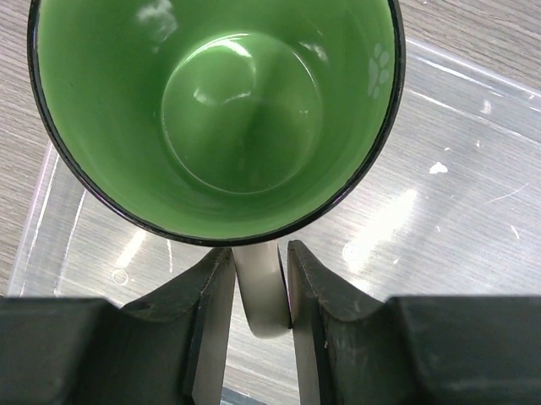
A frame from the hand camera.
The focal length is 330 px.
Are my finger tips less than 90 millimetres off from the green-lined mug? Return JSON. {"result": true}
